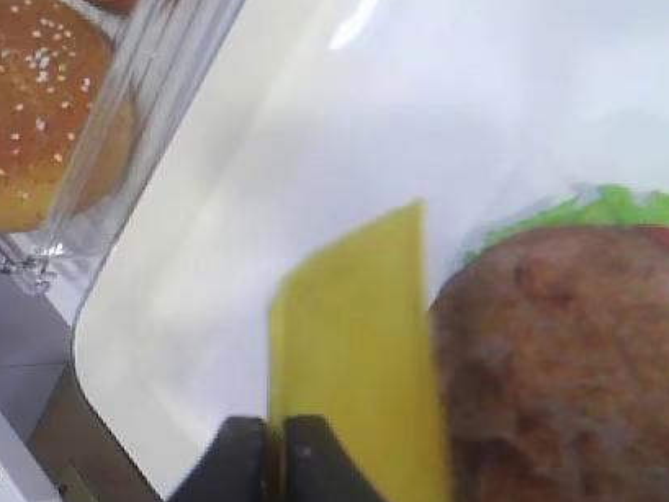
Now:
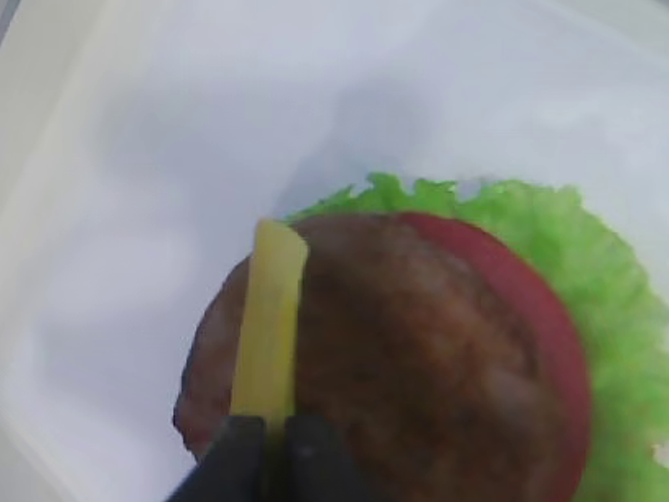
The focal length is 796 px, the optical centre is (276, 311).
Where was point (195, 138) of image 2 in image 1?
[394, 152]
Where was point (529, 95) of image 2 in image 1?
out of view
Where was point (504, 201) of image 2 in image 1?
out of view
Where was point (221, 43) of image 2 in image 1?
[426, 60]
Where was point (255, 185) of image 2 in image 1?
[456, 198]
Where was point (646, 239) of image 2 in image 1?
out of view
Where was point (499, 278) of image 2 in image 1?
out of view
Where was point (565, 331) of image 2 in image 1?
out of view
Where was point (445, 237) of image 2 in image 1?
out of view
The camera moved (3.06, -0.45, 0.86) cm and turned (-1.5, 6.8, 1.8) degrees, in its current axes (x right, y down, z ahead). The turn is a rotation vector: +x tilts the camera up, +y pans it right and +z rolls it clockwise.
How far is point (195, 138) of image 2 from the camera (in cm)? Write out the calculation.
In image 1: (394, 152)
Lens distortion: small
With the camera's turn undone = (394, 152) rotated by (1.5, -6.8, -1.8) degrees = (294, 130)
Parallax in x = 294 - 195 = 99 px
Pixels from centre = 294 - 276 = 18 px
Depth = (focal length · move right - pixels from centre · move ahead) / parallax = (796 · 3.06 - 18 · 0.86) / 99 = (2435.76 - 15.48) / 99 = 2420.28 / 99 = 24.4 cm
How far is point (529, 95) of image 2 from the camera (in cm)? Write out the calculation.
In image 1: out of view, so can't triangulate
Depth by eye ≈ 19.9 cm
